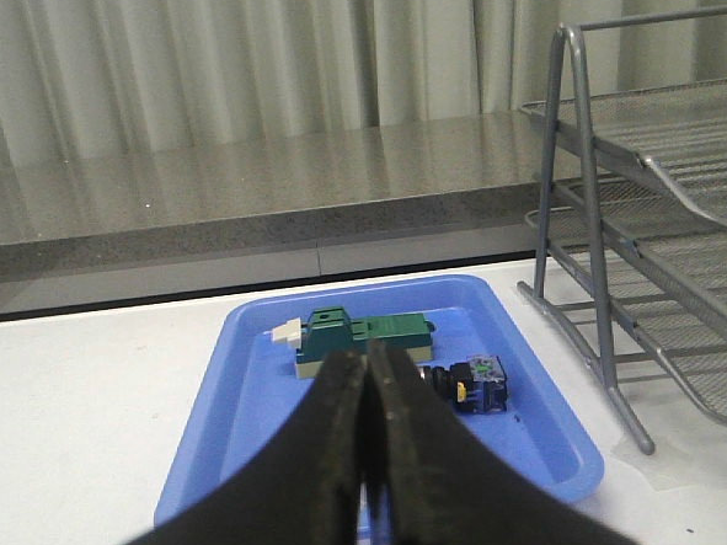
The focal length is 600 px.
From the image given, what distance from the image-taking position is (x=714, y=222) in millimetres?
335

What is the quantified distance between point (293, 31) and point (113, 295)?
0.668m

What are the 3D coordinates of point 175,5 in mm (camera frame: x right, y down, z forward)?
(-366, -520, 1165)

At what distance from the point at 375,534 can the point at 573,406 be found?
0.404 metres

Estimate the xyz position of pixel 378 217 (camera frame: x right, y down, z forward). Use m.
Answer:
(0.018, -0.066, 0.716)

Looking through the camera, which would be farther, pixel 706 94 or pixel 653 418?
pixel 706 94

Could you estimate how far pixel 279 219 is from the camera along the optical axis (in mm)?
711

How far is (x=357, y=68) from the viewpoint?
1.187m

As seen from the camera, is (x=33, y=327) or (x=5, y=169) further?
(x=5, y=169)

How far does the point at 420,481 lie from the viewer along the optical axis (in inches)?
2.83

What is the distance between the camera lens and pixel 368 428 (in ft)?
0.368

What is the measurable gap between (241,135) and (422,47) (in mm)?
407

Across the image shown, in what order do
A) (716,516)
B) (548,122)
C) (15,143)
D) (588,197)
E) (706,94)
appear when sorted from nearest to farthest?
(716,516) < (588,197) < (548,122) < (706,94) < (15,143)

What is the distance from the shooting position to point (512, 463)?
16.01 inches

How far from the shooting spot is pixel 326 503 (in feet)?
0.229

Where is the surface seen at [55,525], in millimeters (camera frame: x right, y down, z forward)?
(-203, 167, 409)

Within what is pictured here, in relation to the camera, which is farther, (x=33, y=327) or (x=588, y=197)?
(x=33, y=327)

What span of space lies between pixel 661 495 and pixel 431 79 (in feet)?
3.197

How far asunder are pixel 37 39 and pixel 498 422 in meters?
1.185

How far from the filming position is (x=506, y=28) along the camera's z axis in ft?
3.821

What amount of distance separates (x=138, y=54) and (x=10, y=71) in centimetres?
25.5

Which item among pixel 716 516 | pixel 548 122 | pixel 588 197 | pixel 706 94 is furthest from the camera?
pixel 706 94

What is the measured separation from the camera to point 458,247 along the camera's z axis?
0.742m
